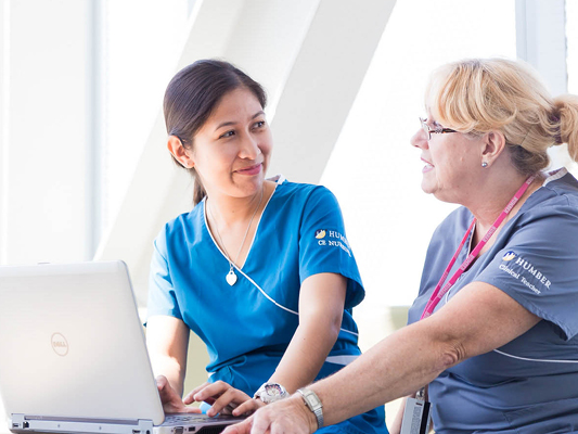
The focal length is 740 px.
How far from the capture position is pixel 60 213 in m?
3.74

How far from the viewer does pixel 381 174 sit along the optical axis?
10.3 feet

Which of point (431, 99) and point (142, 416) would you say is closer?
point (142, 416)

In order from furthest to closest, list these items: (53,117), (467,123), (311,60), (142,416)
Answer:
(53,117)
(311,60)
(467,123)
(142,416)

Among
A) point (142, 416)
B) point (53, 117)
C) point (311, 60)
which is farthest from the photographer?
point (53, 117)

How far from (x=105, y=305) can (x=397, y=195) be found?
6.44ft

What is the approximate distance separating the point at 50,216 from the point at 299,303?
7.60ft

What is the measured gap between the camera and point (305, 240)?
1.78 metres

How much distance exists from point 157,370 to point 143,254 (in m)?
1.47

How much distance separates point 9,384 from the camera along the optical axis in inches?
57.7

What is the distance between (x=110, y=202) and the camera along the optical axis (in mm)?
4108

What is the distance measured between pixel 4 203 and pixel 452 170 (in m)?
2.54

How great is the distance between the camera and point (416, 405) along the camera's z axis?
1.61 meters

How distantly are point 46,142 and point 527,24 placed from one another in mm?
2295

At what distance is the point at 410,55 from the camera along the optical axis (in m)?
3.07

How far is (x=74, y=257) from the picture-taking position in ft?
12.5

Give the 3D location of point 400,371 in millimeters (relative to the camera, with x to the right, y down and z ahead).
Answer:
(194, 269, 1299)

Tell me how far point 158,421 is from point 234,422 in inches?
5.4

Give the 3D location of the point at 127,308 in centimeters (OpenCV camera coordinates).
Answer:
(-28, 16, 127)

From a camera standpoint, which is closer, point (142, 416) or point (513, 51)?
point (142, 416)

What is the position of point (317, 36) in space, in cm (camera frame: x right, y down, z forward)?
(10, -62, 258)

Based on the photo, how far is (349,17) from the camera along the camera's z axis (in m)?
2.56
